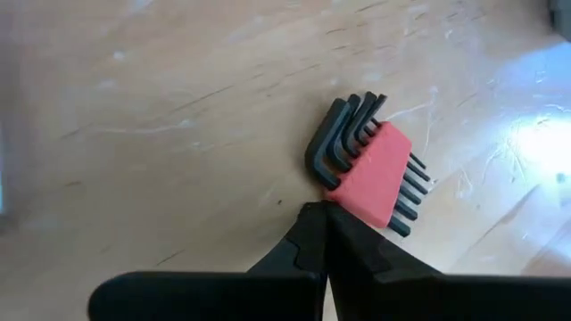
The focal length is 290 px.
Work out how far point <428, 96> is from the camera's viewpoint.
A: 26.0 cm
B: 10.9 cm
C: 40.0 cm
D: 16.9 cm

B: 10.9 cm

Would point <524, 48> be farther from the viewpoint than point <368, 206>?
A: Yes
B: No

A: Yes

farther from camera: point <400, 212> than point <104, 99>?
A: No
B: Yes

B: Yes

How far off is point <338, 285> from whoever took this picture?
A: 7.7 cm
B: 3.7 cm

A: 7.7 cm

